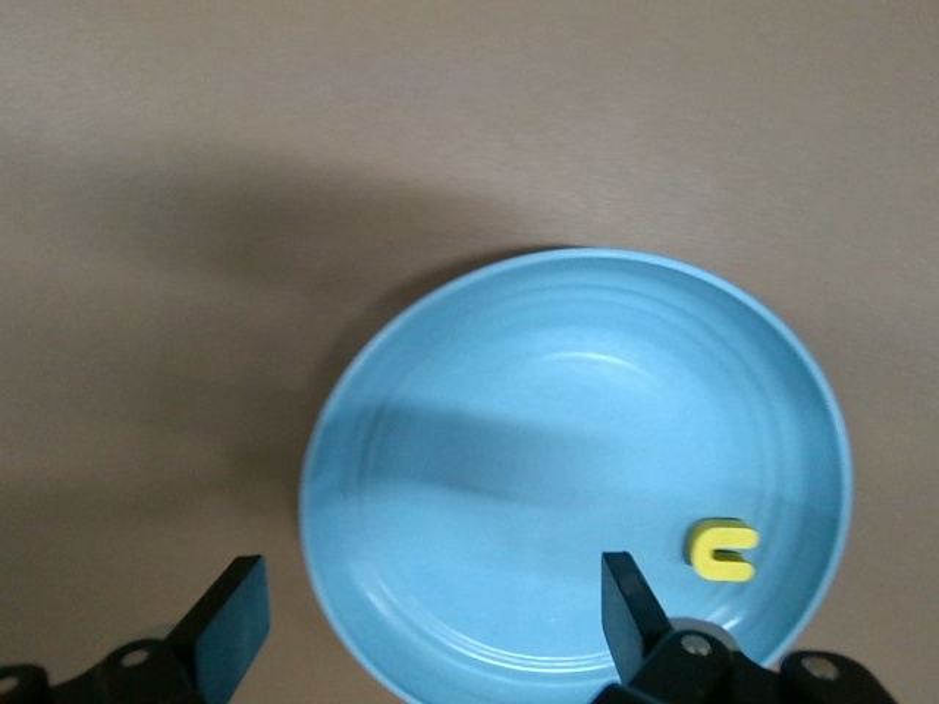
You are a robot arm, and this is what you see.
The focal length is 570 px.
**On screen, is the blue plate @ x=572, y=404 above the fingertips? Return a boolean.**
True

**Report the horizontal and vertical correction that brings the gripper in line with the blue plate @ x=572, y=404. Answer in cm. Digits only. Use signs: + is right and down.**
+4.9, -3.5

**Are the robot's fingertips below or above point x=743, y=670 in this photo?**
Above

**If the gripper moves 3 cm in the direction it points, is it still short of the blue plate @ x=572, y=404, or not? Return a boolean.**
True

